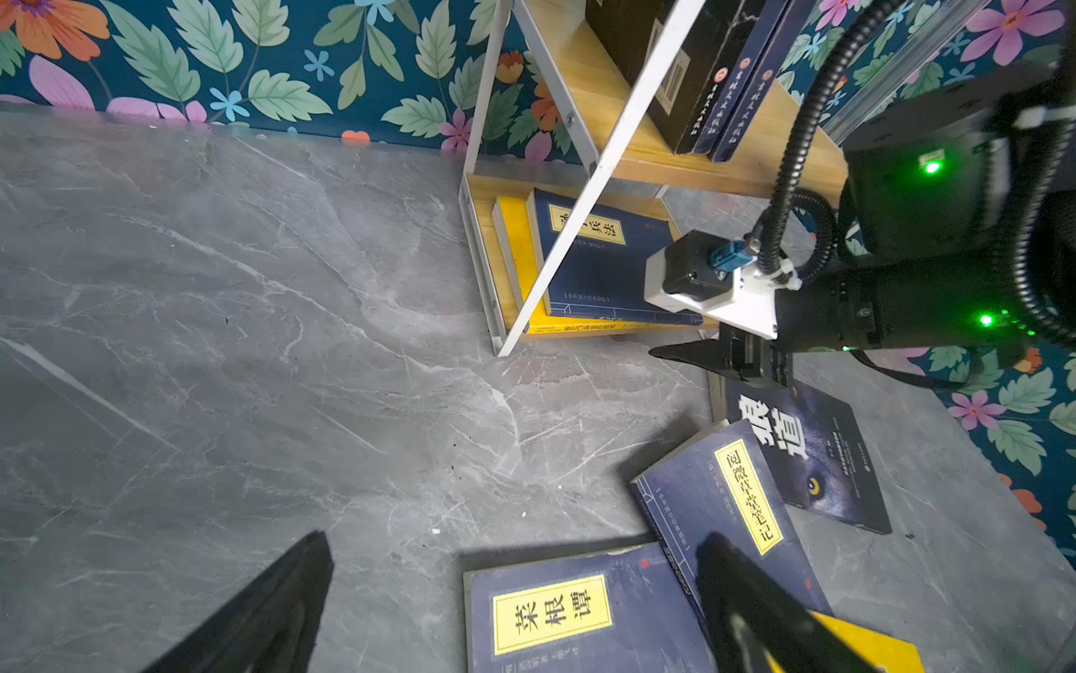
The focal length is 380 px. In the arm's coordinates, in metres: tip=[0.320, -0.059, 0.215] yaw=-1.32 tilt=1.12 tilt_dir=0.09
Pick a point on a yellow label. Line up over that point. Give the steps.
Yellow label: pixel (539, 615)
Where the gripper would land: (426, 601)
Gap right in the picture ~ 0.077 m
Gap up in the picture ~ -0.007 m
Picture right, in the arm's axes = (cos(yaw), sin(yaw)) = (cos(-1.32), sin(-1.32)) = (0.248, -0.969)
Picture up, in the arm's axes = (-sin(yaw), cos(yaw)) = (0.969, 0.248)
Move = gap right * picture right + gap up * picture up = 0.077 * (0.248, -0.969) + (-0.007) * (0.969, 0.248) = (0.012, -0.076) m
Goal = tip + move = (0.320, -0.059) + (0.012, -0.076) = (0.332, -0.135) m
Distance to move = sqrt(0.012**2 + (-0.076)**2) = 0.077 m
Lined up to begin with (within 0.02 m)? 0.077 >= 0.02, so no
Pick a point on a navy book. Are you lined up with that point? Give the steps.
Navy book: pixel (599, 611)
Where the gripper would land: (426, 601)
Gap right in the picture ~ 0.125 m
Gap up in the picture ~ -0.005 m
Picture right, in the arm's axes = (cos(yaw), sin(yaw)) = (cos(-1.32), sin(-1.32)) = (0.248, -0.969)
Picture up, in the arm's axes = (-sin(yaw), cos(yaw)) = (0.969, 0.248)
Move = gap right * picture right + gap up * picture up = 0.125 * (0.248, -0.969) + (-0.005) * (0.969, 0.248) = (0.026, -0.122) m
Goal = tip + move = (0.320, -0.059) + (0.026, -0.122) = (0.346, -0.181) m
Distance to move = sqrt(0.026**2 + (-0.122)**2) = 0.125 m
Lined up (within 0.02 m)? 0.125 >= 0.02, so no
